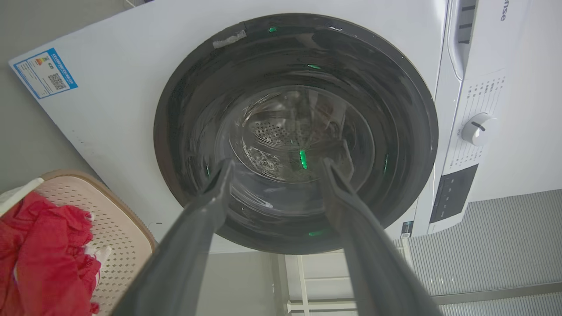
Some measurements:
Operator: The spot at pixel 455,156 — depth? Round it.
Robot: 43 cm
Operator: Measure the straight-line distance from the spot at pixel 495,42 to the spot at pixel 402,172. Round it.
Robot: 24 cm
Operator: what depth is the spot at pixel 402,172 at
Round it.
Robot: 39 cm
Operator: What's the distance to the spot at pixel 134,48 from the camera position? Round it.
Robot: 33 cm
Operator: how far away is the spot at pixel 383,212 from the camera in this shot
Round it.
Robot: 43 cm
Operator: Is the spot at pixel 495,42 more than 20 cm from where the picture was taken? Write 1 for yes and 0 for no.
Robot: 1
